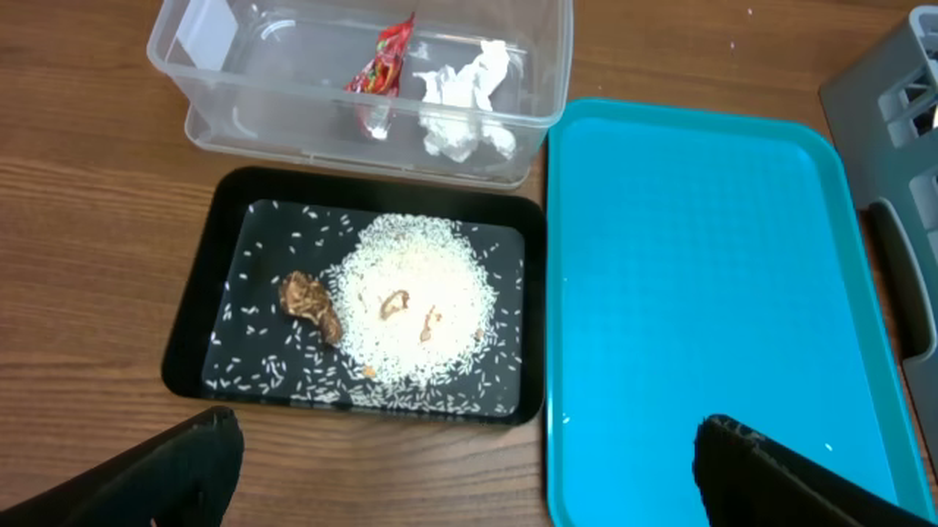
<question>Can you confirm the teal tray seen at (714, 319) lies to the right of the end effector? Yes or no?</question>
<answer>yes</answer>
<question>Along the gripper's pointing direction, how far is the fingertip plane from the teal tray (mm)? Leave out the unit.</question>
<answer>283</answer>
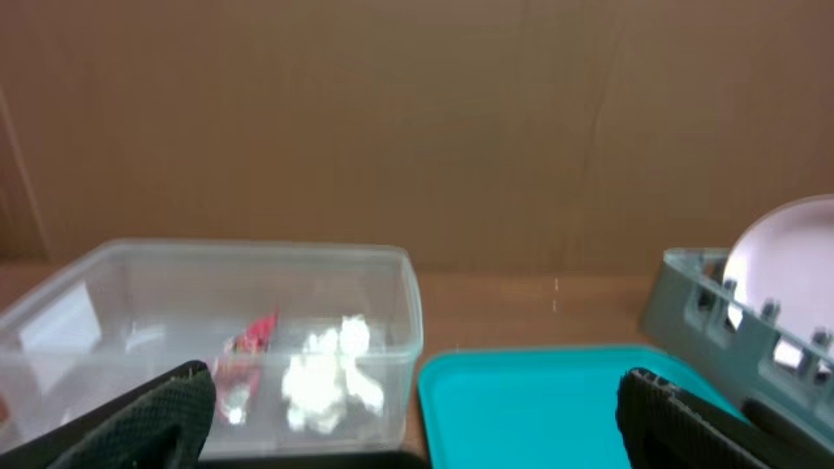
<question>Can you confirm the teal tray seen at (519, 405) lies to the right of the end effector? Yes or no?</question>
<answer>yes</answer>
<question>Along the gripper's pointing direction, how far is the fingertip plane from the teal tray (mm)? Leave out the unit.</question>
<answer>225</answer>
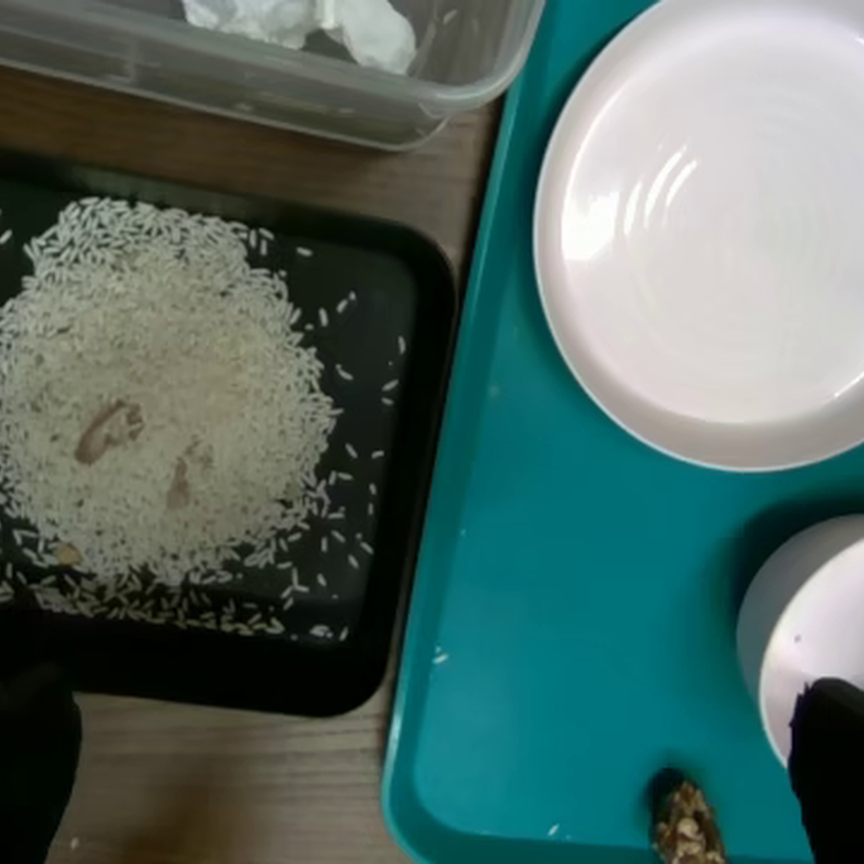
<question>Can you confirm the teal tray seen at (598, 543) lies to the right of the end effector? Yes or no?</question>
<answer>yes</answer>
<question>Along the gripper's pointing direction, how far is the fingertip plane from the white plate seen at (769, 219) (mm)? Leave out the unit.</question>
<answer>244</answer>
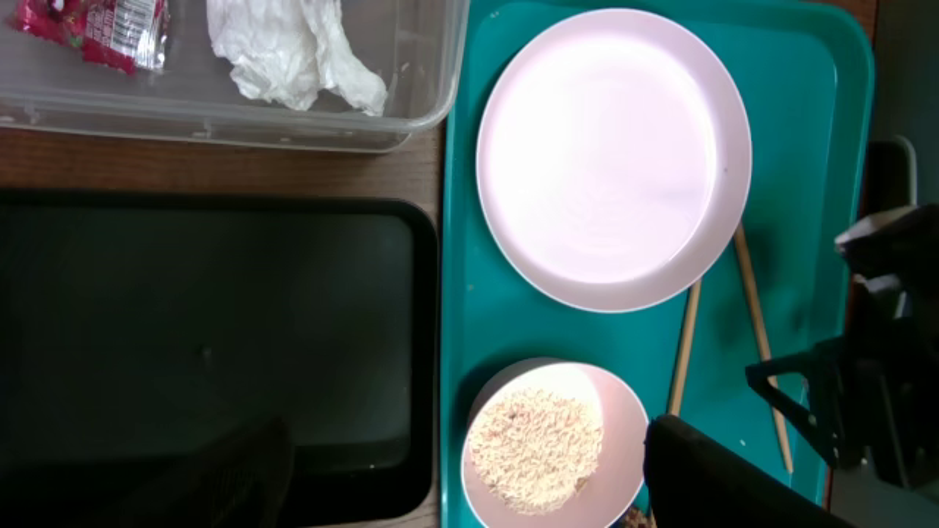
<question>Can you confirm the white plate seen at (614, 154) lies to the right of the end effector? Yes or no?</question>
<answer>yes</answer>
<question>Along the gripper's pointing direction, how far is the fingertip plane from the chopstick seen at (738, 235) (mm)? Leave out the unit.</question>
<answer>244</answer>
